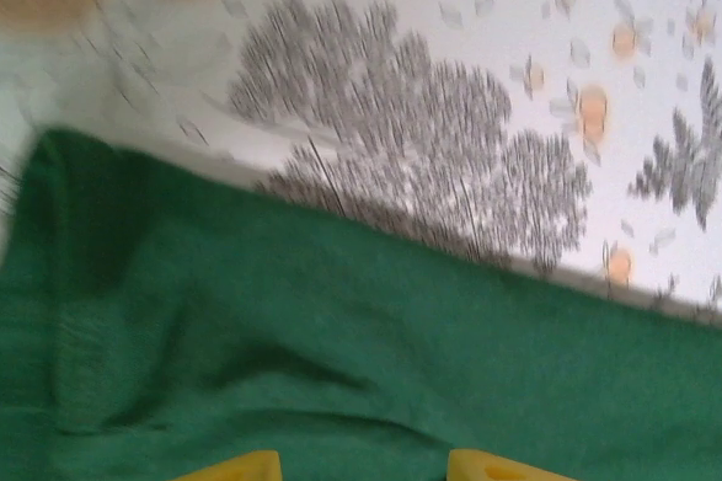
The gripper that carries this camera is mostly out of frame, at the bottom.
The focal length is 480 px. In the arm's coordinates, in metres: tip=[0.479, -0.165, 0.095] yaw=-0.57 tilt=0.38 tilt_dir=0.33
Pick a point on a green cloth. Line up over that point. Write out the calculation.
Green cloth: at (175, 322)
Where the gripper would land: (317, 375)
Offset right in the image ~ -0.042 m
Offset up in the image ~ 0.019 m
Image right, in the arm's axes = (cos(yaw), sin(yaw)) = (cos(-0.57), sin(-0.57)) = (0.842, -0.540)
Image up, in the arm's axes = (-sin(yaw), cos(yaw)) = (0.540, 0.842)
Move = offset right * image right + offset up * image up = -0.042 * (0.842, -0.540) + 0.019 * (0.540, 0.842) = (-0.025, 0.039) m
Target = tip + move = (0.479, -0.165) + (-0.025, 0.039) = (0.454, -0.126) m
Distance to move = sqrt((-0.025)**2 + 0.039**2) = 0.046 m
Lined up to begin with (within 0.02 m)? 0.046 >= 0.02, so no
